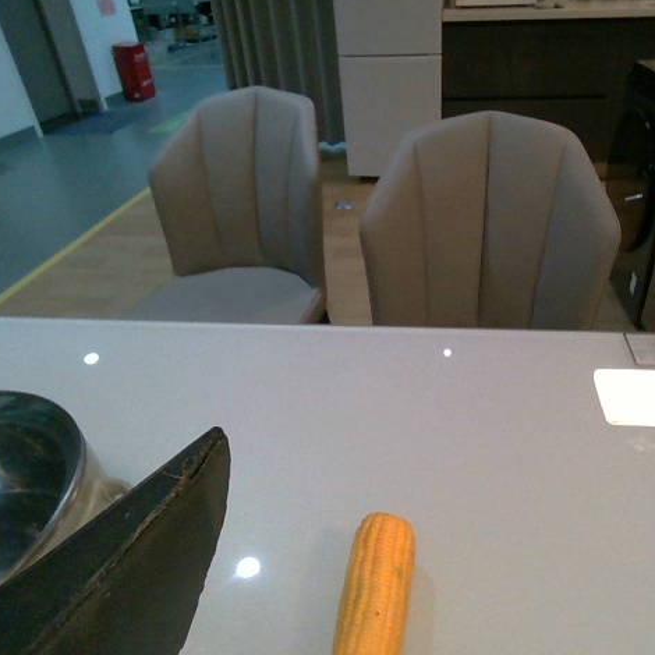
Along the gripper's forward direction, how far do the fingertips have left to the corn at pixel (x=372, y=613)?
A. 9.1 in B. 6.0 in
B
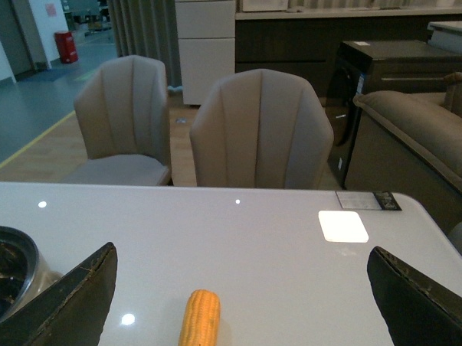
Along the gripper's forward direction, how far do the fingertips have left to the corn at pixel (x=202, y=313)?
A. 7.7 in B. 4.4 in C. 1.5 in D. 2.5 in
A
